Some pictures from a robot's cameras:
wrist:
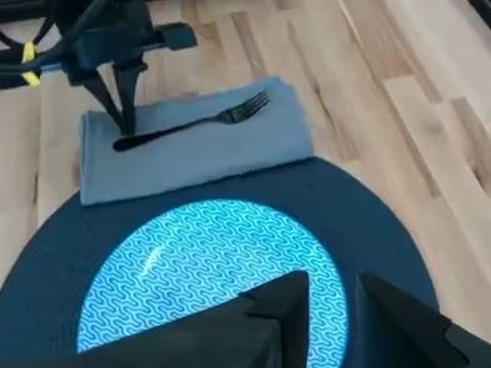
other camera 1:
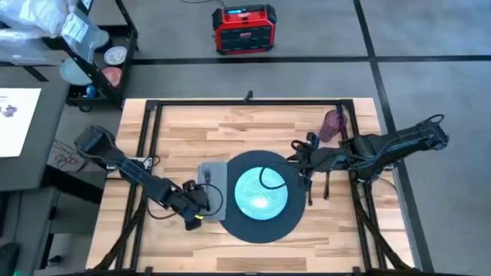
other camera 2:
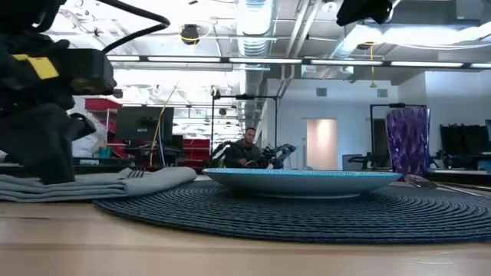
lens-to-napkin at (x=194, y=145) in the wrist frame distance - 434 mm
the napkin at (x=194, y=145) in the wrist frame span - 241 mm
